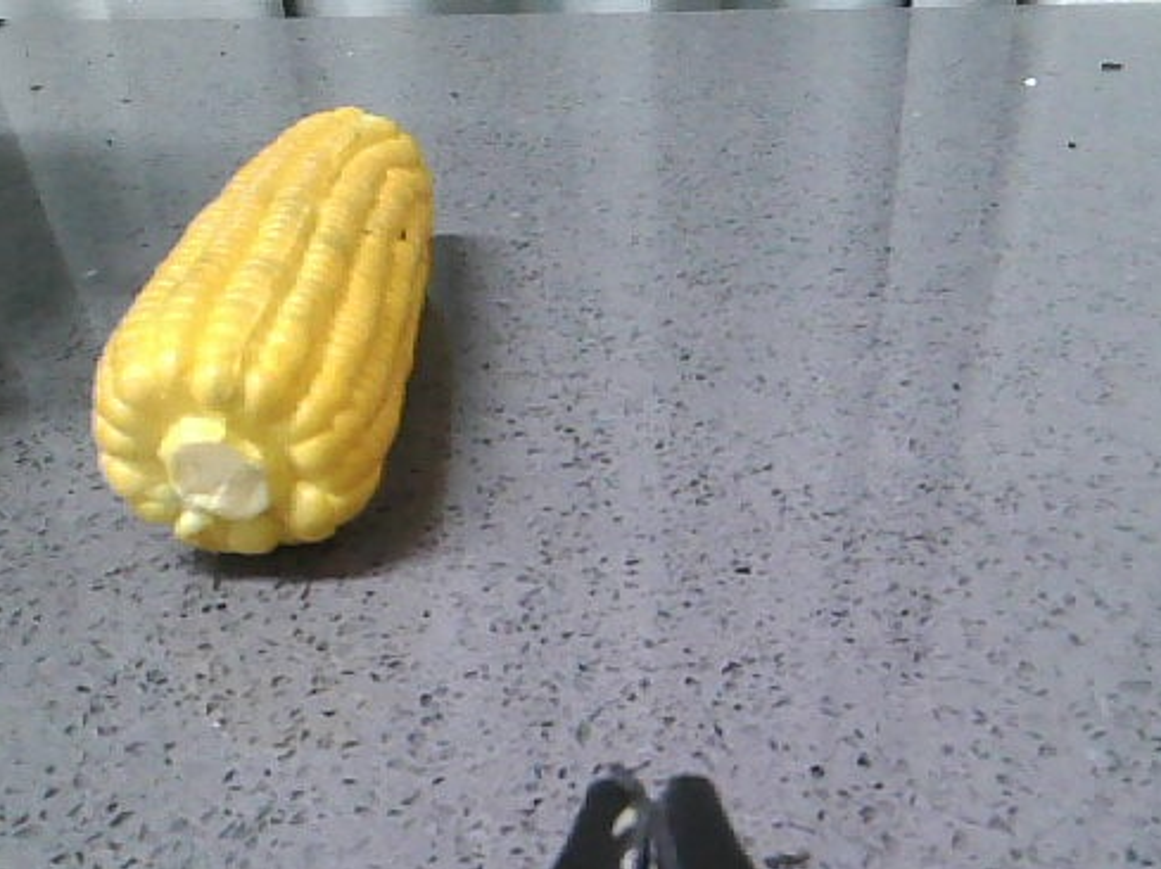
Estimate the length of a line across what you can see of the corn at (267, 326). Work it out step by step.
Physical span ≈ 5.2 cm
Edges: (139, 294), (413, 363)
Span in pixels = √((413 − 139)² + (363 − 294)²) = 283 px
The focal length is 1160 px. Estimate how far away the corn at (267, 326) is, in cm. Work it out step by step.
Depth = focal length × physical span ÷ span in pixels = 1160 × 5.2 ÷ 283 = 21.3 cm
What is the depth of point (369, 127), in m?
0.294
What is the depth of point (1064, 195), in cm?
36.7
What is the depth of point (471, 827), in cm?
17.0
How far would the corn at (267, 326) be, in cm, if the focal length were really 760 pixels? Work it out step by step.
Depth = focal length × physical span ÷ span in pixels = 760 × 5.2 ÷ 283 = 14.0 cm
